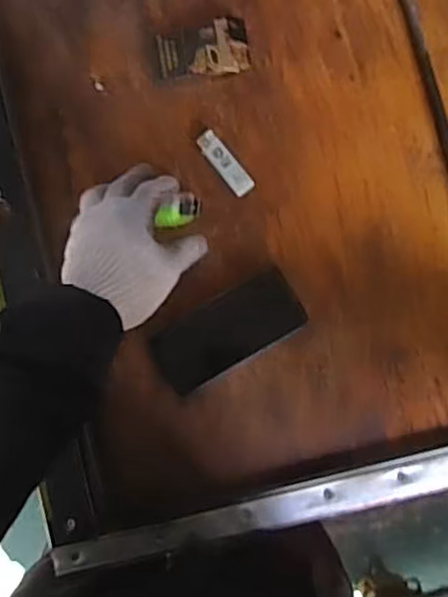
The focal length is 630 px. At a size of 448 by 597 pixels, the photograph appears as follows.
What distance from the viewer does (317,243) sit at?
681 mm

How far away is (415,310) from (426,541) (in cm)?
90.6

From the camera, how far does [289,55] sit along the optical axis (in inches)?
27.53

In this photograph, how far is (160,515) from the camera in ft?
2.142

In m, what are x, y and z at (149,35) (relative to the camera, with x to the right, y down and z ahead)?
(-0.084, -0.293, 0.696)

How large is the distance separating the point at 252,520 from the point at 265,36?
0.516 meters

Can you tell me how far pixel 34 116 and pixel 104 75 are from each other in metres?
0.090

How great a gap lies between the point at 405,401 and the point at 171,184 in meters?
0.326

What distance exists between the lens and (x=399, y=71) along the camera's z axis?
704 mm

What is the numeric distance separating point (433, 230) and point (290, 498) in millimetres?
315

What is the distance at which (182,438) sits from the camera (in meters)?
0.656

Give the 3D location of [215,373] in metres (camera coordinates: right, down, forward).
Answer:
(-0.010, 0.078, 0.666)

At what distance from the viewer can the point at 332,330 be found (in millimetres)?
675

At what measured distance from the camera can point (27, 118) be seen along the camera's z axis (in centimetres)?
67.4

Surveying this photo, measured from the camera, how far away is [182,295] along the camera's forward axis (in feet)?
2.168

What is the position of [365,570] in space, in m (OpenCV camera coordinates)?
(0.293, 0.570, 1.372)

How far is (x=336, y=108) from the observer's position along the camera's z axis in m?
0.698

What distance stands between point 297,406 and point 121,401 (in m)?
0.183
